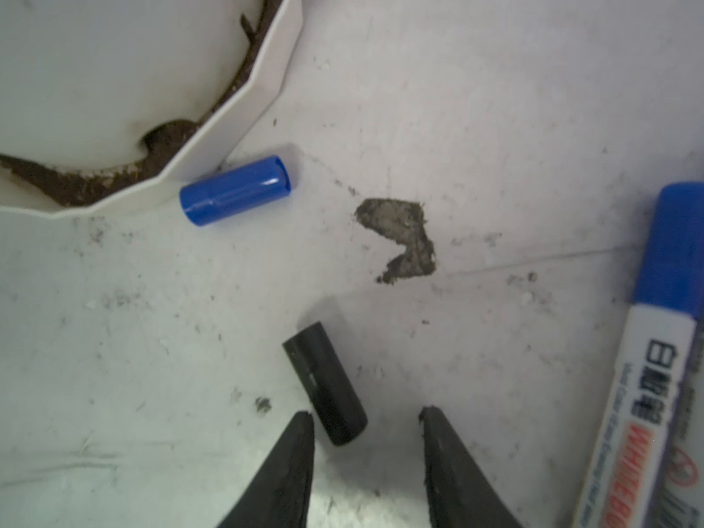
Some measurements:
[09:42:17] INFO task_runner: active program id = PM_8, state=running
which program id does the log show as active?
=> The active program id is PM_8.
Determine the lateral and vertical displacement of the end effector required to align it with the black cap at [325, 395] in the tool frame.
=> Left: 1.1cm, up: 0.9cm
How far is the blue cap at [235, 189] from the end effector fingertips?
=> Around 8.2cm
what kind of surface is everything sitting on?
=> worn white surface with chips and scuffs
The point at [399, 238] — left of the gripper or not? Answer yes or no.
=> No
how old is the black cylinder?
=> can't tell from a photo
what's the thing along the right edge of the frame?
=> whiteboard marker
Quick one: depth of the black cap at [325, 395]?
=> Around 9.3cm
